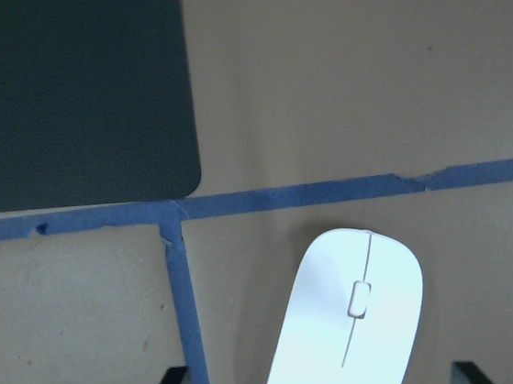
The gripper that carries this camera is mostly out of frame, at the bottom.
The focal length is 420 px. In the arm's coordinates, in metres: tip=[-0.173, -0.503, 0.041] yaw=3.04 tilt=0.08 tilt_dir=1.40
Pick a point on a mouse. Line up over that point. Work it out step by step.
Mouse: pixel (349, 329)
Where the gripper would land: (314, 342)
Gap right in the picture ≈ 0.016 m
Gap up in the picture ≈ 0.006 m
Picture right, in the arm's axes = (cos(yaw), sin(yaw)) = (cos(3.04), sin(3.04)) = (-0.995, 0.101)
Picture up, in the arm's axes = (-sin(yaw), cos(yaw)) = (-0.101, -0.995)
Move = gap right × picture right + gap up × picture up = 0.016 × (-0.995, 0.101) + 0.006 × (-0.101, -0.995) = (-0.017, -0.004) m
New position = tip + move = (-0.173, -0.503) + (-0.017, -0.004) = (-0.190, -0.507) m
Distance to move = √((-0.017)² + (-0.004)²) = 0.017 m
Lined up before the move (within 0.02 m)? 0.017 < 0.02, so yes
